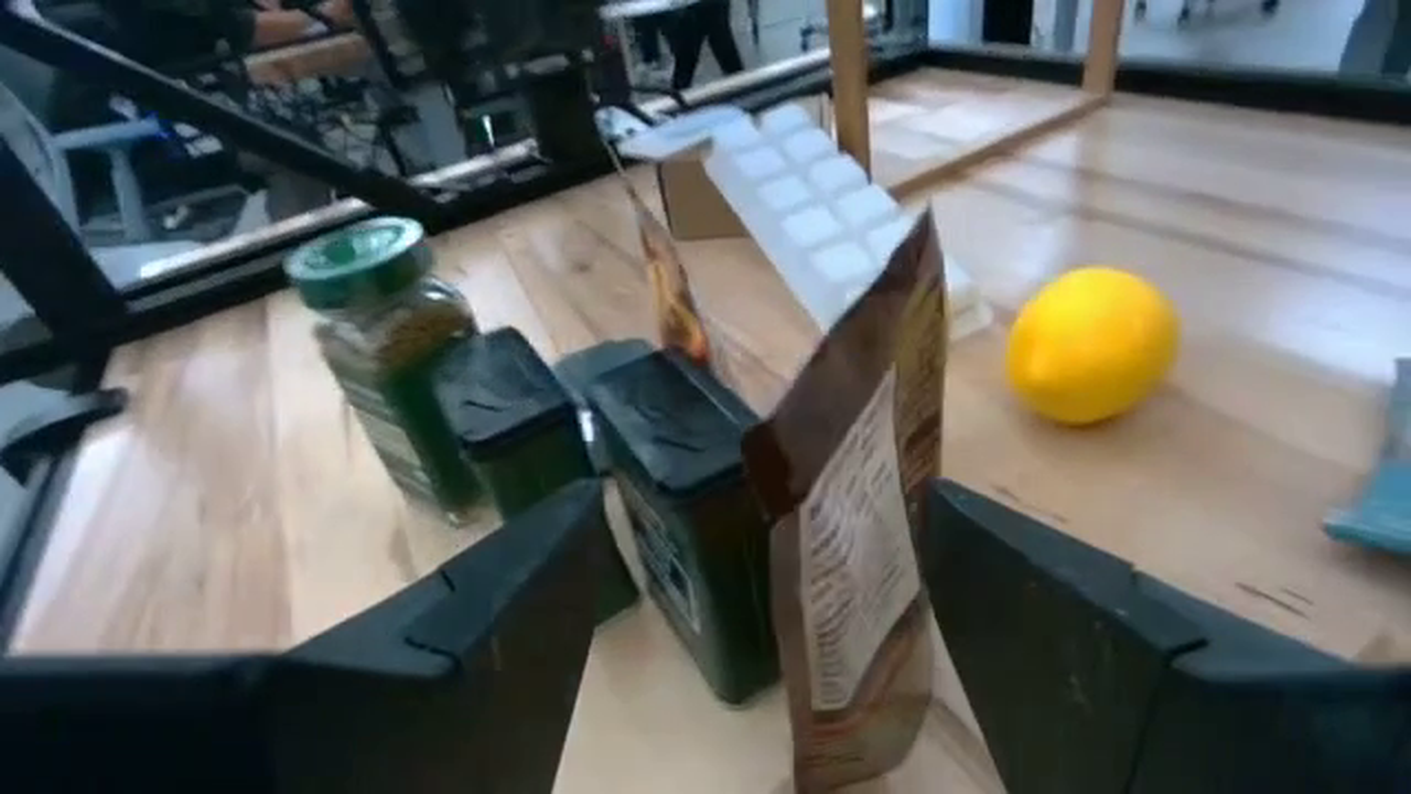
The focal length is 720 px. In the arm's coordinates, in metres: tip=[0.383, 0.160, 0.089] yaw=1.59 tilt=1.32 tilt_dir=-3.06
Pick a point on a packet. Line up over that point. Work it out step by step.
Packet: at (845, 448)
Spot straight below the gripper: (771, 516)
Error right in the picture ≈ 0.013 m
Error up in the picture ≈ 0.012 m
Picture right, in the arm's axes = (cos(yaw), sin(yaw)) = (cos(1.59), sin(1.59)) = (-0.019, 1.000)
Picture up, in the arm's axes = (-sin(yaw), cos(yaw)) = (-1.000, -0.019)
Move = error right · picture right + error up · picture up = 0.013 · (-0.019, 1.000) + 0.012 · (-1.000, -0.019) = (-0.012, 0.013) m
New position = tip + move = (0.383, 0.160) + (-0.012, 0.013) = (0.371, 0.173) m
Length of the move = √((-0.012)² + 0.013²) = 0.018 m
Lined up before moving (within 0.02 m)? 0.018 < 0.02, so yes
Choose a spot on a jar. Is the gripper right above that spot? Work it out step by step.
Jar: at (393, 312)
Spot straight below the gripper: (771, 516)
Error right in the picture ≈ -0.117 m
Error up in the picture ≈ 0.125 m
Picture right, in the arm's axes = (cos(yaw), sin(yaw)) = (cos(1.59), sin(1.59)) = (-0.019, 1.000)
Picture up, in the arm's axes = (-sin(yaw), cos(yaw)) = (-1.000, -0.019)
Move = error right · picture right + error up · picture up = -0.117 · (-0.019, 1.000) + 0.125 · (-1.000, -0.019) = (-0.123, -0.119) m
New position = tip + move = (0.383, 0.160) + (-0.123, -0.119) = (0.260, 0.041) m
Length of the move = √((-0.123)² + (-0.119)²) = 0.171 m
Lined up (within 0.02 m)? 0.171 ≥ 0.02, so no
